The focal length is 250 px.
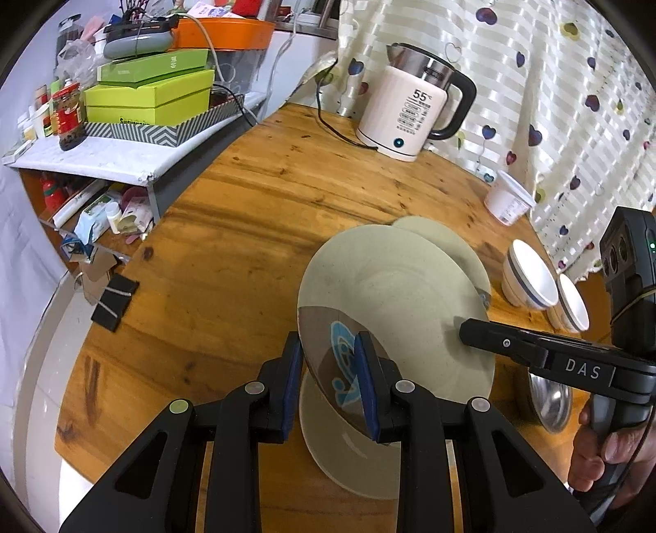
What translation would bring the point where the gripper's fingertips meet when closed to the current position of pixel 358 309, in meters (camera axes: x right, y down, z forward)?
(0.019, -0.014, 0.016)

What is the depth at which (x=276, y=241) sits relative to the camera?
24.2 centimetres

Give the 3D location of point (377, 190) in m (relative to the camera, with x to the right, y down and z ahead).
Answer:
(0.077, -0.126, 0.354)

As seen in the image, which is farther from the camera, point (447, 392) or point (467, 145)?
point (467, 145)

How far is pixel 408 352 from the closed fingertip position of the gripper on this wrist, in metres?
0.06

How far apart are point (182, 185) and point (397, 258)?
15.56 inches

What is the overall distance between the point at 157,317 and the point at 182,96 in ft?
1.20

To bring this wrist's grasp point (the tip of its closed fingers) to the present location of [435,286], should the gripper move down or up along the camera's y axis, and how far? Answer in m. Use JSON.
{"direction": "up", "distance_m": 0.026}

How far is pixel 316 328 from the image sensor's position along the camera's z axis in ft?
0.40

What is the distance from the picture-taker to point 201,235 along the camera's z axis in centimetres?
22.2

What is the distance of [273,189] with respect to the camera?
0.946ft

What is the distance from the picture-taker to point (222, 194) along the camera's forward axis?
0.858 feet

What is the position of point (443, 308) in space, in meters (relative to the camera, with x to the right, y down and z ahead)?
(0.086, 0.025, 0.169)

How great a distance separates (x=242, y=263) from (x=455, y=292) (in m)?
0.18

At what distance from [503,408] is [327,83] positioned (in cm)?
75.6

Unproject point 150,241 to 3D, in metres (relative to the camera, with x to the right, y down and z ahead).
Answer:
(-0.171, -0.033, 0.201)

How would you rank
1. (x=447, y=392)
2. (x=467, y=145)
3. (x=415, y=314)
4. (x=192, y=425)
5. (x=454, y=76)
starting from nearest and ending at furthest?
(x=192, y=425) → (x=447, y=392) → (x=415, y=314) → (x=454, y=76) → (x=467, y=145)

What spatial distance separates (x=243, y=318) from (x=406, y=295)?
4.84 inches

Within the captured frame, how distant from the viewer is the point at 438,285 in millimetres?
177

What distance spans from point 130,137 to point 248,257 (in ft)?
1.15

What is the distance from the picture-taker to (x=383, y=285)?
16.2cm

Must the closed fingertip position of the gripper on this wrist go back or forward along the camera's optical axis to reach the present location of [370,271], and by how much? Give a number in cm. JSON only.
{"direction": "forward", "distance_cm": 3.2}

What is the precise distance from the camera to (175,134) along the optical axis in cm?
28.3

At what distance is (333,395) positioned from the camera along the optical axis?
0.10 metres

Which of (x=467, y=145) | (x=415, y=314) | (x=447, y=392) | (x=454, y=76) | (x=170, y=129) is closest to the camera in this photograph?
(x=447, y=392)

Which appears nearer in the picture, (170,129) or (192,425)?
(192,425)

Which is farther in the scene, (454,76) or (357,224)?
(454,76)
